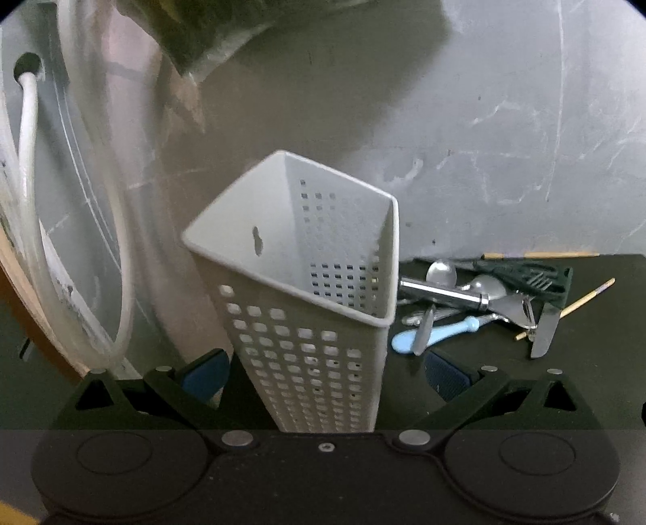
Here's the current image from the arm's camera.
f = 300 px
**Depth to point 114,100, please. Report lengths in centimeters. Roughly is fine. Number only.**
24

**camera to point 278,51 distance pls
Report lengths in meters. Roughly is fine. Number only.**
0.22

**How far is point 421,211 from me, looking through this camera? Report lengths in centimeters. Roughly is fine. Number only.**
33

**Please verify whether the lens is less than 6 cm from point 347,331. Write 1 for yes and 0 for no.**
0

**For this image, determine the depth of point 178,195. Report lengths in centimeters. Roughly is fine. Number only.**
32

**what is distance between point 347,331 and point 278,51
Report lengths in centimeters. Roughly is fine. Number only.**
27

